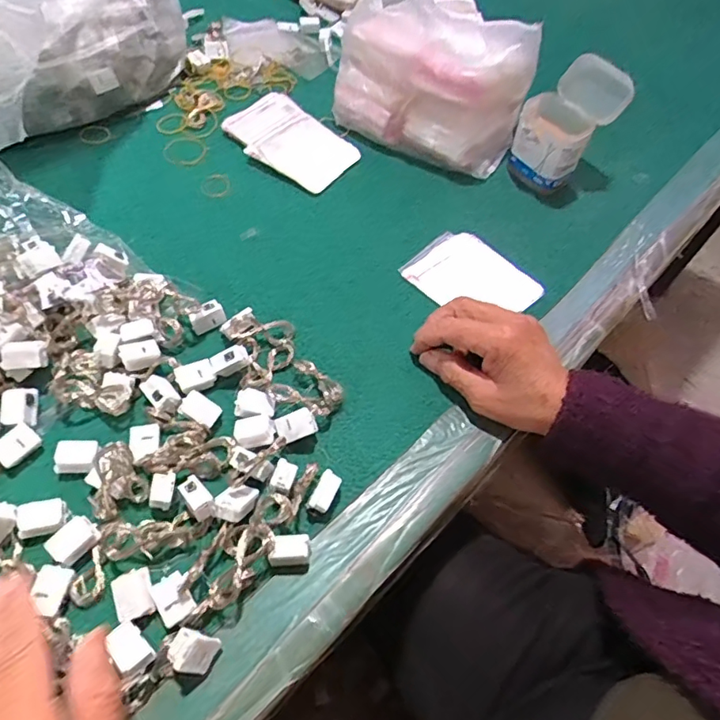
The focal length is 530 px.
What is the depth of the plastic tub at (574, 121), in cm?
50.2
